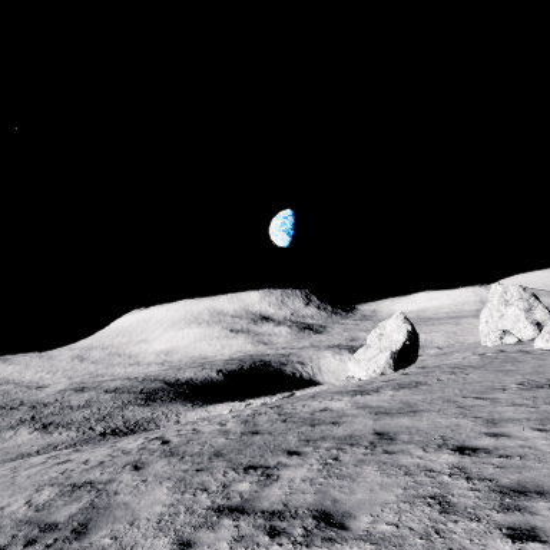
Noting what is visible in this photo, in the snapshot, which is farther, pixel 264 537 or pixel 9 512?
pixel 9 512

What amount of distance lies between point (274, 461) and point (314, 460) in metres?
0.96

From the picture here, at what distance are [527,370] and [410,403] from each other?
16.4 ft

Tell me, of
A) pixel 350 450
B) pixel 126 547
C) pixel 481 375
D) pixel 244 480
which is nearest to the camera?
pixel 126 547

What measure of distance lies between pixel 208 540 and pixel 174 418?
7760 centimetres

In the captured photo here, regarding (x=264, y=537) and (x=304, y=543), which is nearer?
(x=304, y=543)

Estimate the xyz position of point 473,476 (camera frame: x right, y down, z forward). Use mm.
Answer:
(2892, 2951, 6309)

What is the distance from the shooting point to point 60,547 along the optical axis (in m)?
6.92

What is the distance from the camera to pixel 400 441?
9.03 metres

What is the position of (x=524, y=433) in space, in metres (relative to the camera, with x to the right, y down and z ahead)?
(4.61, 2.96, 7.93)

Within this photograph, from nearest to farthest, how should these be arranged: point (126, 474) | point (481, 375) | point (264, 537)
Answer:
point (264, 537)
point (126, 474)
point (481, 375)

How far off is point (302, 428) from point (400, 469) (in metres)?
5.64

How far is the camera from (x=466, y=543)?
14.8ft

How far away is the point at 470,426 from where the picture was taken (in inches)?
365

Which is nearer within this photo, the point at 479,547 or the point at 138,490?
the point at 479,547

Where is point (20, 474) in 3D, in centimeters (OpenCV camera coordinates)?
(-774, 628, 1488)

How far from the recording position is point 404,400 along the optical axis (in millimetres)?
14244

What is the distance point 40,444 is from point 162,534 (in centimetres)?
7393

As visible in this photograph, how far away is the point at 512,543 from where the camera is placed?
4.30 meters

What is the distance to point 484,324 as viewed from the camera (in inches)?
1589

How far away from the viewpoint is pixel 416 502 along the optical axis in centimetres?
581

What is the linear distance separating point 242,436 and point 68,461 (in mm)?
6331

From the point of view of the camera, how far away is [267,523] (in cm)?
621
